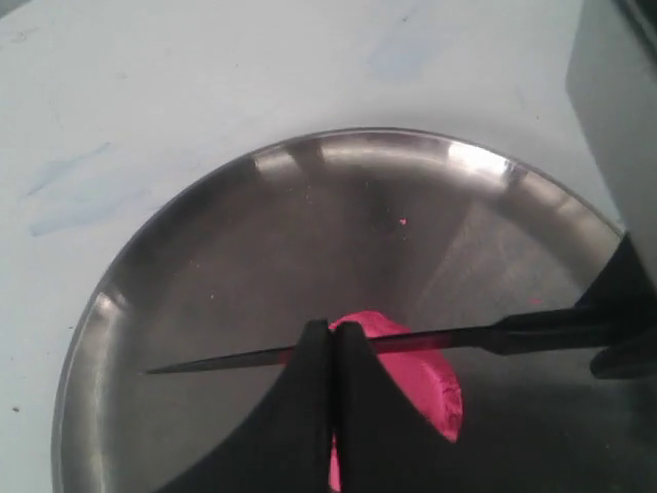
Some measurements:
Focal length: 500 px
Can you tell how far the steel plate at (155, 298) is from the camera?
Estimated at 9.5 inches.
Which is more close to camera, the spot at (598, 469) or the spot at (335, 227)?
The spot at (598, 469) is the nearer one.
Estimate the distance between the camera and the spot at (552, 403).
Approximately 8.2 inches.
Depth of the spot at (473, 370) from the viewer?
The camera is 8.6 inches from the spot at (473, 370).
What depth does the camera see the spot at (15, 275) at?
Approximately 10.3 inches.
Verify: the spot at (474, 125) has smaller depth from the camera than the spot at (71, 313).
Nope.
